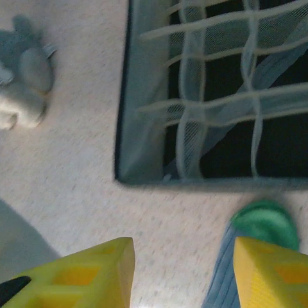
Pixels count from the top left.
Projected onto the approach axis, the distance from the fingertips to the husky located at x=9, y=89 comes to 31.4 cm.
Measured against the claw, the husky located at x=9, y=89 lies left.
